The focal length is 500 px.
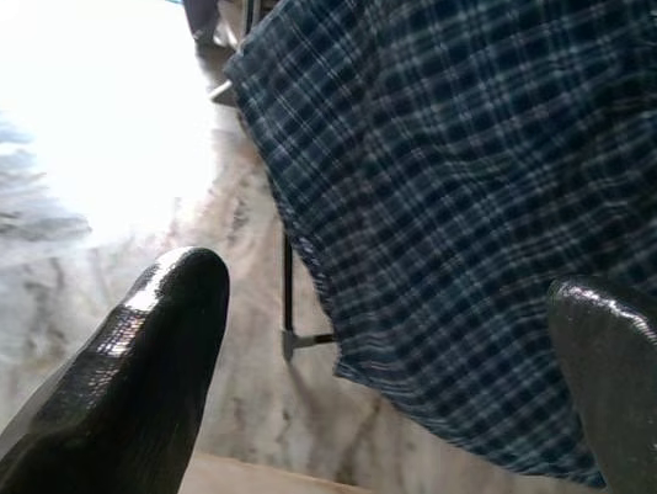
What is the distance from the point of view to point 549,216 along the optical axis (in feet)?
1.00

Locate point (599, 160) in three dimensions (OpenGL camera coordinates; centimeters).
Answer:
(15.8, 5.0, -27.9)

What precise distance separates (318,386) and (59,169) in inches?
30.46

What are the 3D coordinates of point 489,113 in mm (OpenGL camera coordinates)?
(93, 77, -282)

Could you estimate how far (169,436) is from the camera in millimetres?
71

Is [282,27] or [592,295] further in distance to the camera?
[282,27]

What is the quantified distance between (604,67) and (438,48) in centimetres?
9.1

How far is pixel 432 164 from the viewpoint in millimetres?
318

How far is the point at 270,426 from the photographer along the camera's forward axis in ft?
2.63

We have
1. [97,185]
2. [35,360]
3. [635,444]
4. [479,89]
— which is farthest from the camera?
[97,185]

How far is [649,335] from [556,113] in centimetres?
23.6

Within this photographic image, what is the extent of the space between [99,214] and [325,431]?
65.4cm

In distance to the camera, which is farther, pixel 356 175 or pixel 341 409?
pixel 341 409

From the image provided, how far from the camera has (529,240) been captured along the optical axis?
1.035 ft

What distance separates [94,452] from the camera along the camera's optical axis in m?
0.06

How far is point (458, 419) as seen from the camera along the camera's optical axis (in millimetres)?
390

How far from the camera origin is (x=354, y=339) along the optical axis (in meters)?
0.43

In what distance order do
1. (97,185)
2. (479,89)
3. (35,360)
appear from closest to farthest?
(479,89)
(35,360)
(97,185)

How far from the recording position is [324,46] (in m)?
0.34

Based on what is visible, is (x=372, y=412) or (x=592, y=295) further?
(x=372, y=412)

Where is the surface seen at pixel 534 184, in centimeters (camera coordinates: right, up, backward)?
(12.7, 3.9, -29.6)

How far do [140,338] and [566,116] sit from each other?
27.2 centimetres

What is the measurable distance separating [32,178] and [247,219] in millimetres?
474
